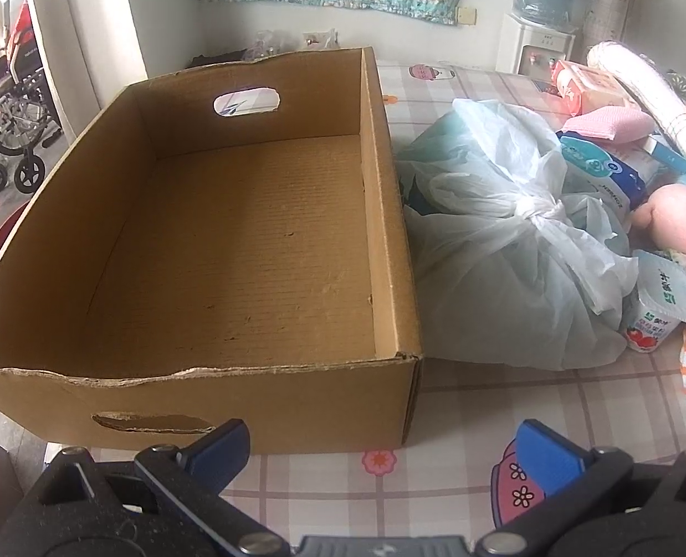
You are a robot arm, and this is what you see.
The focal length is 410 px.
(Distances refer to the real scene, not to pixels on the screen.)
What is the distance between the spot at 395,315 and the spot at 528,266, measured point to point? Roughly 0.121 m
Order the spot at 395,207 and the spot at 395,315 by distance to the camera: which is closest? The spot at 395,315
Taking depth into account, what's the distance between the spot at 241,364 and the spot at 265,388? Roughly 0.127 m
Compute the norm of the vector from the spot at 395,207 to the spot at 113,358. Roughly 0.254 m
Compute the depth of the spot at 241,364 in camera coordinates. Roughly 0.289 m
